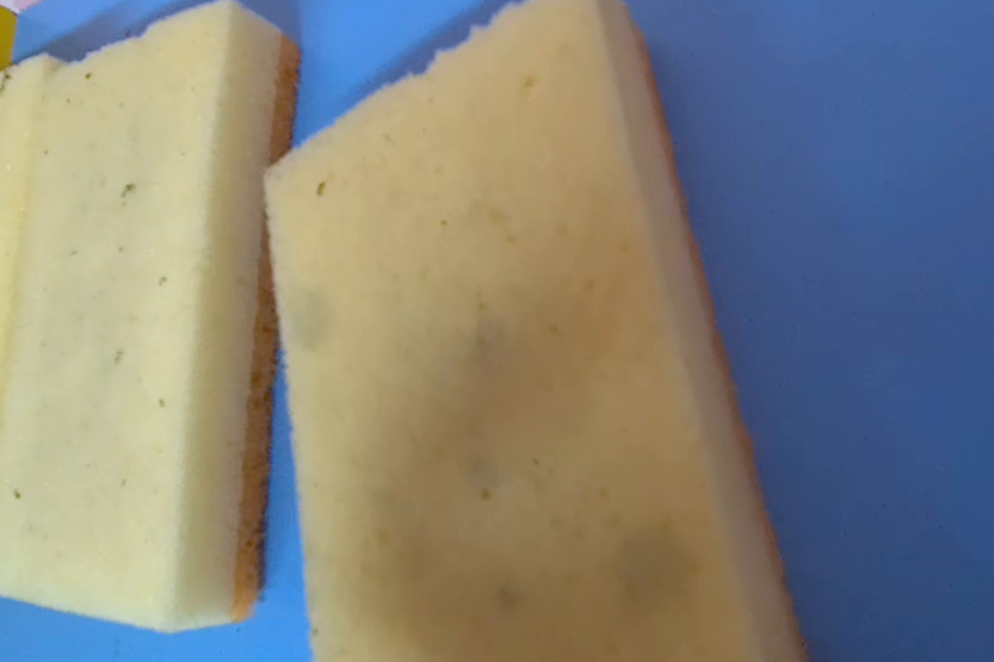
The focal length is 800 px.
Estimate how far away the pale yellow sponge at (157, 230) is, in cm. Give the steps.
Physical span ≈ 11.6 cm
Opposite edges: (118, 620), (179, 14)
Span in pixels = sqrt((179 - 118)^2 + (620 - 14)^2) = 609 px
Distance from the camera = focal length * physical span / span in pixels = 800 * 11.6 / 609 = 15.2 cm
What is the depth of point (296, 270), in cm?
13.7
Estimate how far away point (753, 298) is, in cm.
11.6
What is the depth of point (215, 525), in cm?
15.3
